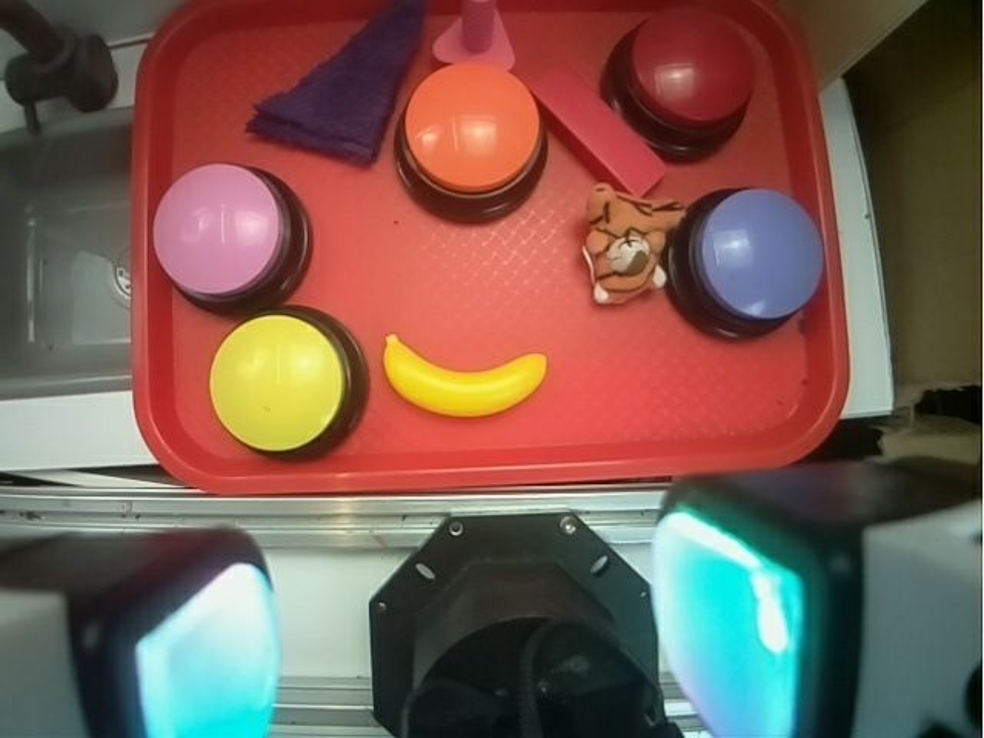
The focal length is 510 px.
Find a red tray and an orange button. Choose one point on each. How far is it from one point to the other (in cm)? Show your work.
Red tray: at (492, 462), depth ≈ 28.0 cm
Orange button: at (472, 129), depth ≈ 25.7 cm
Gap across the image ≈ 17.4 cm
Depth gap = 28.0 - 25.7 = 2.3 cm
Straight-line distance = √(gap across the image² + depth gap²) = √(17.4² + 2.3²) = 17.6 cm
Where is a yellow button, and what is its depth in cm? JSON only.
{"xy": [280, 383], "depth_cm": 25.3}
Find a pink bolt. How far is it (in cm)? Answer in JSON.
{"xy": [478, 34], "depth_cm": 27.2}
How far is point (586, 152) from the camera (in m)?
0.282
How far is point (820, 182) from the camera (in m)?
0.281
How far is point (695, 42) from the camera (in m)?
0.265
